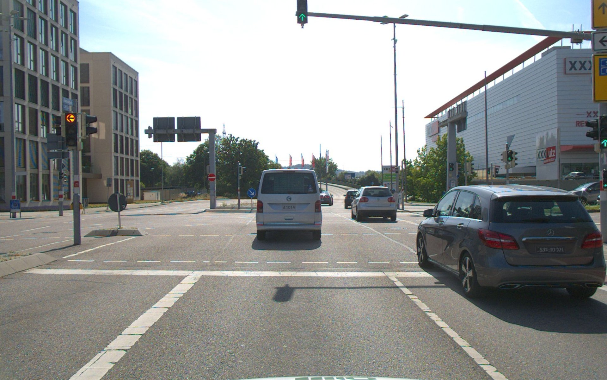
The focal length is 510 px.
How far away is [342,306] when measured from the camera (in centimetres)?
662

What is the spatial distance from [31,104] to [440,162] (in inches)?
1856

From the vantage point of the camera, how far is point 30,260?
938 cm

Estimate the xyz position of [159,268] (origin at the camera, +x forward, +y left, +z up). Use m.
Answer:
(9.49, 2.77, -1.44)

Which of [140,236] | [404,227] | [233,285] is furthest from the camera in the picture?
[404,227]

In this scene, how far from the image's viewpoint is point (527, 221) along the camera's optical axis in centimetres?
635

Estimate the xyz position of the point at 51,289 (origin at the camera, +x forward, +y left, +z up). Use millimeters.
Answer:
(7497, 3769, -1432)

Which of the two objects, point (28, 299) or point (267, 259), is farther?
point (267, 259)

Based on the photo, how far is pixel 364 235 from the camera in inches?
624

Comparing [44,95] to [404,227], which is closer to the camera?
[404,227]

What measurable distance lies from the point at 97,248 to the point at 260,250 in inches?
156

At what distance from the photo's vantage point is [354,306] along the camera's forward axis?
6728 millimetres

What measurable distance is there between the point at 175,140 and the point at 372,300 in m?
34.5

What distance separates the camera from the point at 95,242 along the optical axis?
46.2 ft

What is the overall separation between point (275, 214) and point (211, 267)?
4.09m

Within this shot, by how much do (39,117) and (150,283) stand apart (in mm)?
59030

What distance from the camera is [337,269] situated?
948cm

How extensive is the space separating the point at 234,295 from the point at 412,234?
31.6 ft

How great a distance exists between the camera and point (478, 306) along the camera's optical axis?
6.81m

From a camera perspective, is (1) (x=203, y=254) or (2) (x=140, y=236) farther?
(2) (x=140, y=236)

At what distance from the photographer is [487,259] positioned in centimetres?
660

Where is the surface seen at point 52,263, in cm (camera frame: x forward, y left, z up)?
(987, 496, -141)

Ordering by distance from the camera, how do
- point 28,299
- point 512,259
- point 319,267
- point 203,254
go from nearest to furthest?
point 512,259 < point 28,299 < point 319,267 < point 203,254
